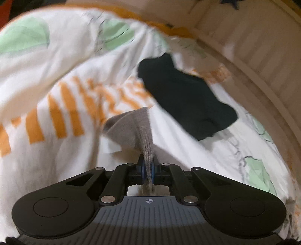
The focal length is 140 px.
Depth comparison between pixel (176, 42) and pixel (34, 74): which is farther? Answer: pixel (176, 42)
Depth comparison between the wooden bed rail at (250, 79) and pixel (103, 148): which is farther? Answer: the wooden bed rail at (250, 79)
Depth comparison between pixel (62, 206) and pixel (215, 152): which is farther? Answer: pixel (215, 152)
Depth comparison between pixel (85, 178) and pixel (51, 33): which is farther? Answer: pixel (51, 33)
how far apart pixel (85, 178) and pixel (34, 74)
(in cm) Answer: ~16.3 centimeters
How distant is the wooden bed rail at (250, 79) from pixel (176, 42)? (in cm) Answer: ~68.3 centimeters
